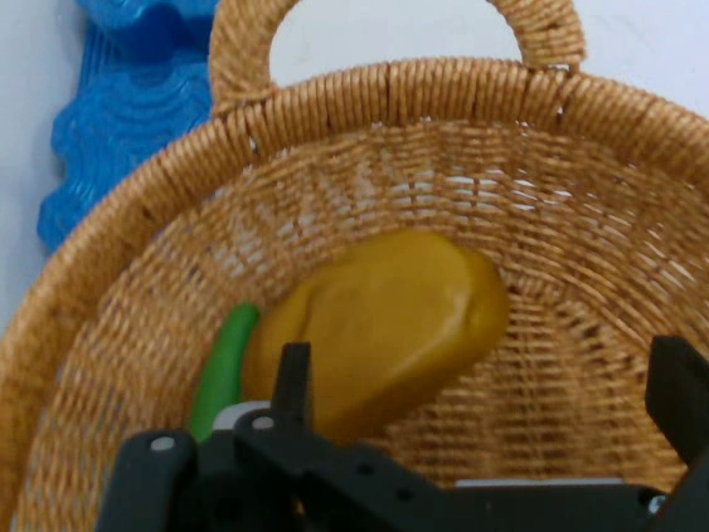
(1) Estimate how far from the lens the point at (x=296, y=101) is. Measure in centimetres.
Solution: 23.7 cm
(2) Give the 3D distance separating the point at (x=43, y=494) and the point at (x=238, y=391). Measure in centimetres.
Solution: 6.9 cm
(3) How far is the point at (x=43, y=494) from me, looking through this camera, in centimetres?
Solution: 23.9 cm
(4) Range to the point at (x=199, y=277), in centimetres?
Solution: 27.0 cm
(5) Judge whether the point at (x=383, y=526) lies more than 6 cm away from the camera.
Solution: yes
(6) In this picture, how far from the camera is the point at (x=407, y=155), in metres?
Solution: 0.261 m
